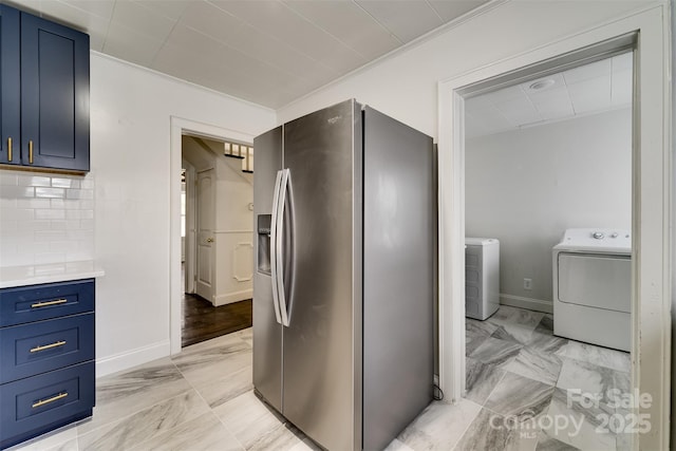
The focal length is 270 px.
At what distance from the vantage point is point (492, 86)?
1.69 metres

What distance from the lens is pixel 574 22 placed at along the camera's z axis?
4.48 ft

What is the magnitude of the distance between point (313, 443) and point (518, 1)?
8.85 feet

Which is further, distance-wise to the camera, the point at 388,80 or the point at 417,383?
the point at 388,80

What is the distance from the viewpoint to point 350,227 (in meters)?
1.23

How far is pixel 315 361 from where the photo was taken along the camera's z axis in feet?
4.56

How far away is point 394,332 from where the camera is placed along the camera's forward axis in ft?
4.74

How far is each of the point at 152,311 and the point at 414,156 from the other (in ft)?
8.13

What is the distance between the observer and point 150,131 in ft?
7.61

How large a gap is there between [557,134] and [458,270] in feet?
9.42

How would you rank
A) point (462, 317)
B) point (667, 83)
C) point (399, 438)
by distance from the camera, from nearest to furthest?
point (667, 83), point (399, 438), point (462, 317)

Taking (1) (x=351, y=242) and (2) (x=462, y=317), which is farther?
(2) (x=462, y=317)

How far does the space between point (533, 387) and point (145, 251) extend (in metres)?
3.23

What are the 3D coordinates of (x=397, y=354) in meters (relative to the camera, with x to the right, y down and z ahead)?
(0.32, 0.70, 1.46)

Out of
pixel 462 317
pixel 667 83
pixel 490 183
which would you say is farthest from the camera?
pixel 490 183

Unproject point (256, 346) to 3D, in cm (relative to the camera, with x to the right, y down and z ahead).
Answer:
(-55, 82, 181)

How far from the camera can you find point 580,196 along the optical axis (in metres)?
3.19

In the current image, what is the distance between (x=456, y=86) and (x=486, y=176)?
8.49 ft

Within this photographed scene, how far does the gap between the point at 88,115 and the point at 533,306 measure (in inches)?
195

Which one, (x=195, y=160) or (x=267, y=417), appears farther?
(x=195, y=160)

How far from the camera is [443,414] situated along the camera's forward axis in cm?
168

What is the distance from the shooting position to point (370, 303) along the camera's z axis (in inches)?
51.1

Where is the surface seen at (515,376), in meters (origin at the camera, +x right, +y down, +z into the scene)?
(1.37, 1.17, 2.08)
